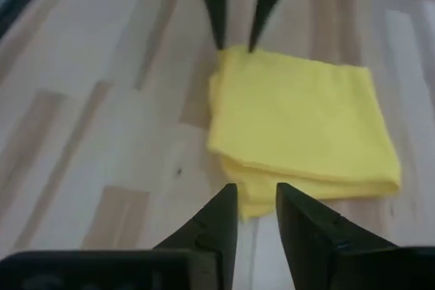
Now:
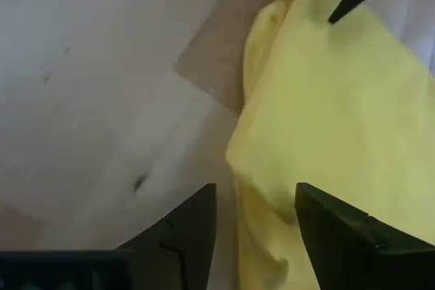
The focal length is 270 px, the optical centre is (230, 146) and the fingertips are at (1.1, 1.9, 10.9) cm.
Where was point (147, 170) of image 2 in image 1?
[181, 165]
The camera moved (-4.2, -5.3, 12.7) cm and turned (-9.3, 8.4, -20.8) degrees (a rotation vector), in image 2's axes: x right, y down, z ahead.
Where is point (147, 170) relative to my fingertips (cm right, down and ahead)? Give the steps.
Match in image 1: (181, 165)
Lens distortion: small
Corrected for the turn = (181, 165) rotated by (9.3, -8.4, 20.8) degrees = (143, 95)
Shift in y = 95 - 170 = -75 px
Pixels from centre = 95 - 146 = -51 px
Depth = (focal length · move down - pixels from centre · move ahead) / shift = (270 · (-5.3) - (-51) · 12.7) / (-75) = (-1431 - (-647.7)) / (-75) = -783.3 / (-75) = 10.4 cm
Right of the camera = (x - centre x) · depth / focal length = (147 - 230) · 10.4 / 270 = -3.2 cm
Down from the camera = (y - centre y) · depth / focal length = (170 - 146) · 10.4 / 270 = 0.9 cm
Offset = (right, down, depth) - fingertips = (-3.2, 0.9, 10.4) - (1.1, 1.9, 10.9) = (-4.3, -1.0, -0.5) cm
If I closed now, would that point be between the fingertips? maybe
